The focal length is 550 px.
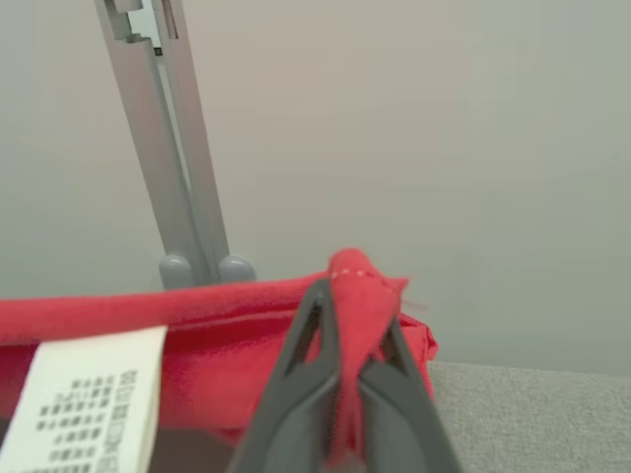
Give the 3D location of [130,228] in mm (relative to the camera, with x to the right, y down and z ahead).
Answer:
(-198, -8, 598)

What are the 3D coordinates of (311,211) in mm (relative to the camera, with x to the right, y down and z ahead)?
(-3, -24, 547)

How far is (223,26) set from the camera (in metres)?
0.48

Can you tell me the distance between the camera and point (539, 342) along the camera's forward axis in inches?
22.23

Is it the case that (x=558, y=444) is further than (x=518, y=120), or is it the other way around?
(x=518, y=120)

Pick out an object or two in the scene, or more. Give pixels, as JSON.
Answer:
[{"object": "label", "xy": [77, 419]}]

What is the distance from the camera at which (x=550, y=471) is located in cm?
20.9

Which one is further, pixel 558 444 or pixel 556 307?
pixel 556 307

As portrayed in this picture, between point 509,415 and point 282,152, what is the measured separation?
1.132ft

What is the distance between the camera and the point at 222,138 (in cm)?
52.8

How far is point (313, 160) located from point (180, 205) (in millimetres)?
154

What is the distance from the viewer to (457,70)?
0.45m

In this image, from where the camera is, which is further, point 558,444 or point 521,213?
point 521,213

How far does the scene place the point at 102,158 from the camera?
562mm

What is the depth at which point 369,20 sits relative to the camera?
448 mm

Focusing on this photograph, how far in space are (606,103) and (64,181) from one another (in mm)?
521

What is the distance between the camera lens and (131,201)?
58.2 cm

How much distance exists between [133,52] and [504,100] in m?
0.33
